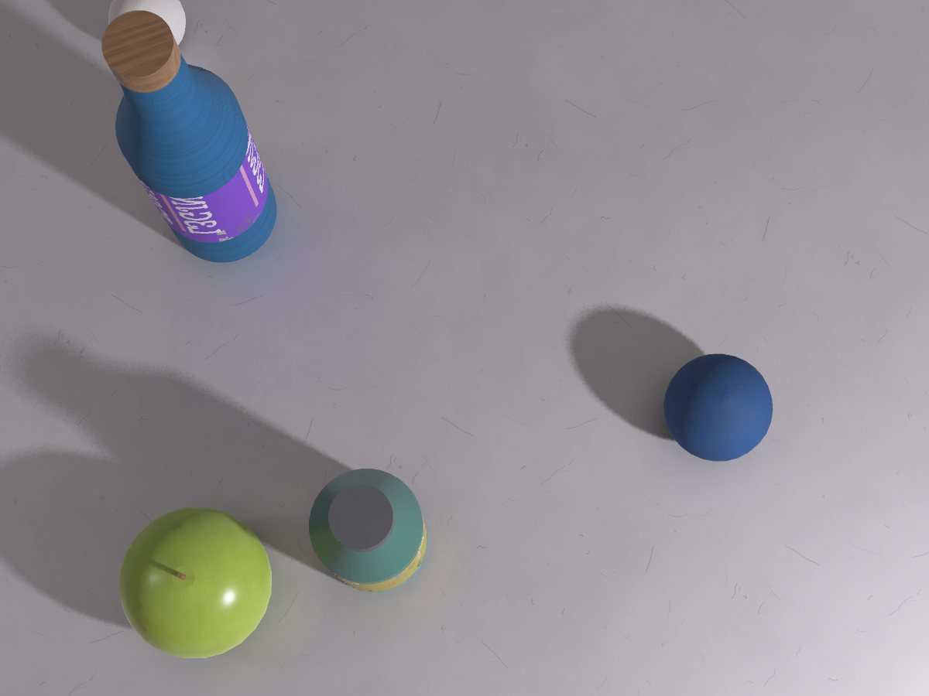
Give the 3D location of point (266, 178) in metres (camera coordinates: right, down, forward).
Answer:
(-0.106, -0.091, 0.835)

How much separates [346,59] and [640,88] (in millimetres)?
169

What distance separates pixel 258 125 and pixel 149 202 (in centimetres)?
7.5

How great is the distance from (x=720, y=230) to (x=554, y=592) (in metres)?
0.22

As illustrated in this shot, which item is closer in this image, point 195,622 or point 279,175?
point 195,622

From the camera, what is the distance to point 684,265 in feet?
2.85

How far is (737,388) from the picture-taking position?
797 mm

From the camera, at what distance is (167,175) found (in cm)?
73.1

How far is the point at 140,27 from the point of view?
2.143 ft

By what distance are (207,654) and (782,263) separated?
0.38m

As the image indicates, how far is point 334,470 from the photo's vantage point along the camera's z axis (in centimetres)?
84.5

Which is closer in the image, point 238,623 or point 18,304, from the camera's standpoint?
point 238,623

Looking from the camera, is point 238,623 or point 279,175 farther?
point 279,175

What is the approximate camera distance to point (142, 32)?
2.141ft

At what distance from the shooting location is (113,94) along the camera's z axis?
2.928 feet

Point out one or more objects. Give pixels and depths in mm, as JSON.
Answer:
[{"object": "bottle", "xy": [188, 142], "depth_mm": 714}]

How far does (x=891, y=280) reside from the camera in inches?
34.11

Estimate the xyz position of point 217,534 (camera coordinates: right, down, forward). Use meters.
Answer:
(-0.122, 0.093, 0.775)
